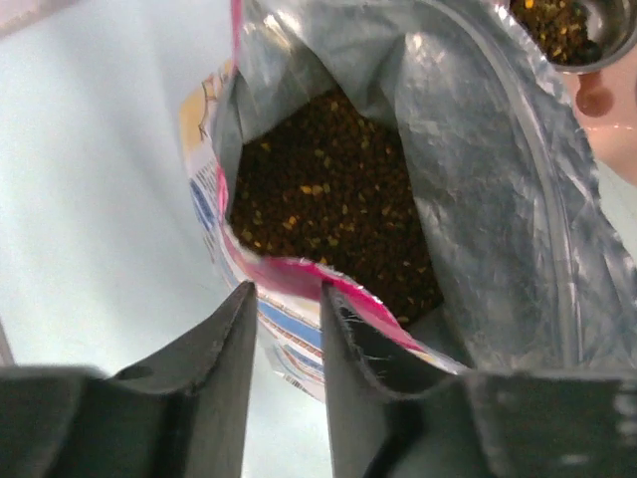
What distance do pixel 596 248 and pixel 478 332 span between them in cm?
8.2

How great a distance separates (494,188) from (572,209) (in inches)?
1.57

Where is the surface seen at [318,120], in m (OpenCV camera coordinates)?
(0.000, -0.095, 0.345)

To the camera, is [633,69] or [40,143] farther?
[40,143]

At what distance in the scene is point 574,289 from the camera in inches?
7.00

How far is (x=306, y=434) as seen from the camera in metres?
0.443

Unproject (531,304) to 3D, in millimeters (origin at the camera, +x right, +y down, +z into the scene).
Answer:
(96, 29, 199)

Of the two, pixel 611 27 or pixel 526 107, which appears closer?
pixel 526 107

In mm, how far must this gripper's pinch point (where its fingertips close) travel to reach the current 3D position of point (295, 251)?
218

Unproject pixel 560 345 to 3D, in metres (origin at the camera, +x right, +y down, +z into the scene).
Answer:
(0.102, 0.045, 0.186)

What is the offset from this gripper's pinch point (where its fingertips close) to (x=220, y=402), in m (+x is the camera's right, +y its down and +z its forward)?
(-0.005, 0.010, -0.076)

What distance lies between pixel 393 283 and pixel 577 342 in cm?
18.3

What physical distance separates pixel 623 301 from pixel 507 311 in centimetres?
5.3

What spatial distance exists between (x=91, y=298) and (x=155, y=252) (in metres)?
0.090

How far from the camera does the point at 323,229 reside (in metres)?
0.365

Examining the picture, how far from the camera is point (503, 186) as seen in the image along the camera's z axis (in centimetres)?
20.8

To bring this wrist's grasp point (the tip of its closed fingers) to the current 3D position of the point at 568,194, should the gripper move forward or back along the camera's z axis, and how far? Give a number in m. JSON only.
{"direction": "forward", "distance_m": 0.032}

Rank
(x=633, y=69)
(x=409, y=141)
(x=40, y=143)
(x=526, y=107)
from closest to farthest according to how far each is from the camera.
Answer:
1. (x=526, y=107)
2. (x=409, y=141)
3. (x=633, y=69)
4. (x=40, y=143)

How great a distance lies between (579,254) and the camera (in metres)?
0.177

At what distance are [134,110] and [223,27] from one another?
0.464ft

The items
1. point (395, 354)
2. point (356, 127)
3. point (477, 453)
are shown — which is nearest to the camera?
point (477, 453)

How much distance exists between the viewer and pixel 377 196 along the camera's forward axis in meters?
0.366

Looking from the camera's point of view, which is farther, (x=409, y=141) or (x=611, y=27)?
(x=611, y=27)

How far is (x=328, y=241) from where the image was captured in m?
0.367

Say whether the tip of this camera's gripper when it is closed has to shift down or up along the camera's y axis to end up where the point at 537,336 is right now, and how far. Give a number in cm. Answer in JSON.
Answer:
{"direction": "down", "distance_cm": 2.6}

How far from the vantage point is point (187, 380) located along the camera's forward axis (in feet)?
0.219

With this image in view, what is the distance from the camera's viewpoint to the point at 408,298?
1.152ft
